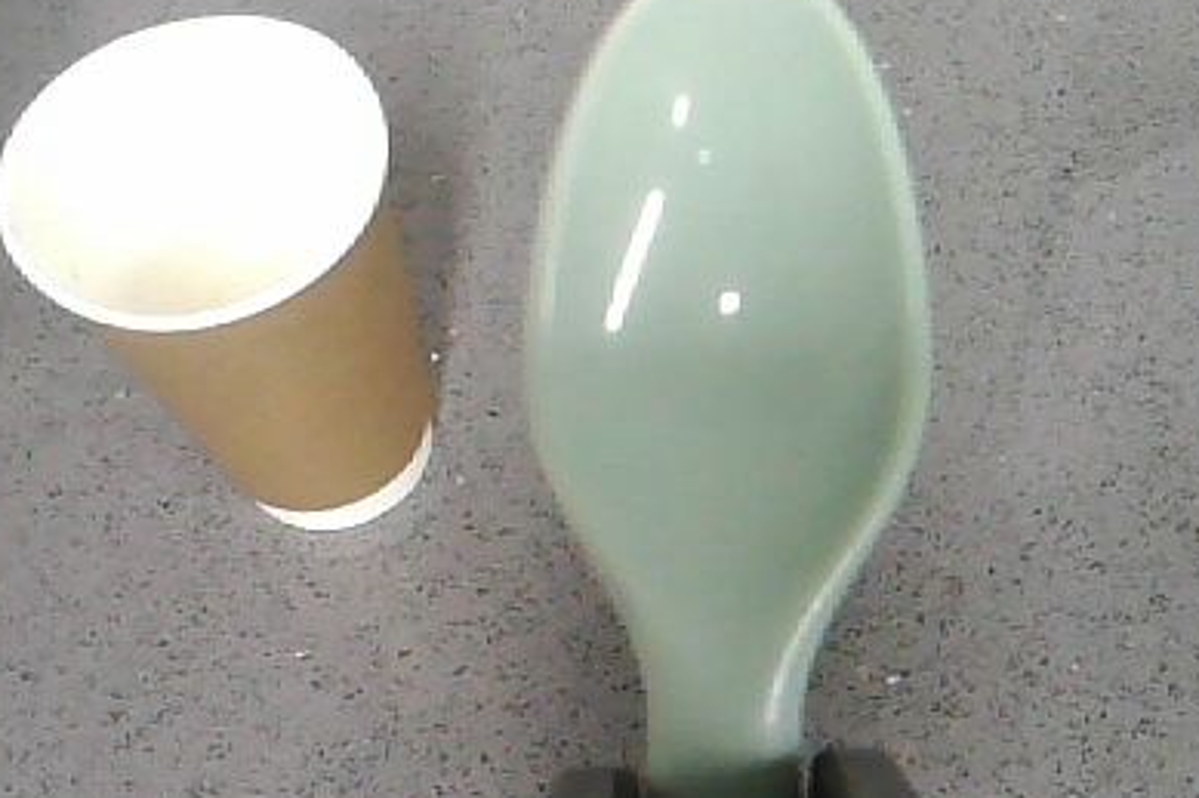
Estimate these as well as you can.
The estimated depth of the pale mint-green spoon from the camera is 15.7 cm.
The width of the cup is 8.2 cm.
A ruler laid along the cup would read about 13.1 cm.
